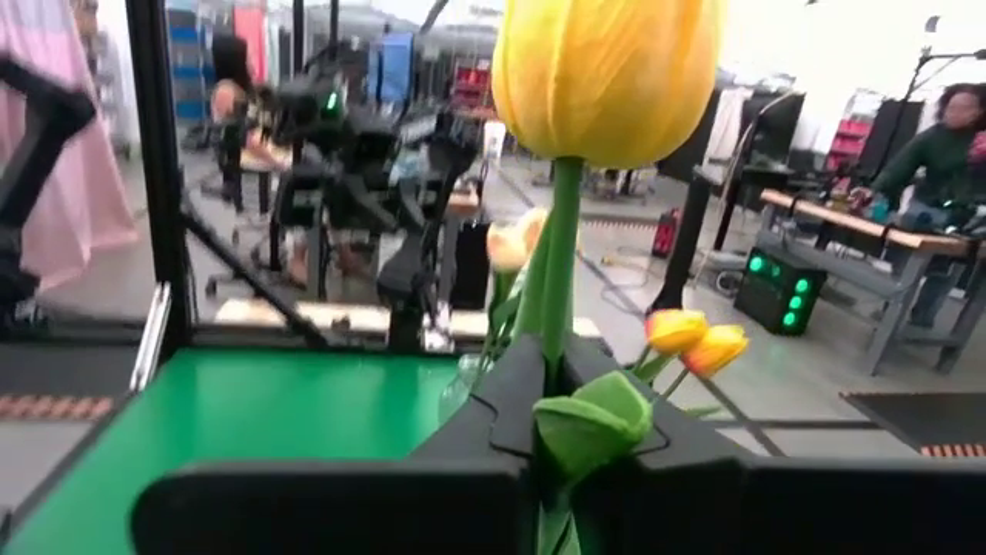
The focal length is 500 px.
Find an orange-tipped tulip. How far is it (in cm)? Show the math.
Position in the image: (675, 326)
Edges: (647, 333), (704, 333)
Apparent size = 704 - 647 = 57 px
True size ~ 3.9 cm
Depth = focal length * true size / apparent size = 500 * 3.9 / 57 = 34.2 cm
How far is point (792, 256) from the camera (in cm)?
331.5
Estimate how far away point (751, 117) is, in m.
3.614
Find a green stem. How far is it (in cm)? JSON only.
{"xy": [560, 270], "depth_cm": 9.6}
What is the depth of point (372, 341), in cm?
86.5
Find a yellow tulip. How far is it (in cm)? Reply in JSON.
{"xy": [604, 62], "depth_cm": 8.4}
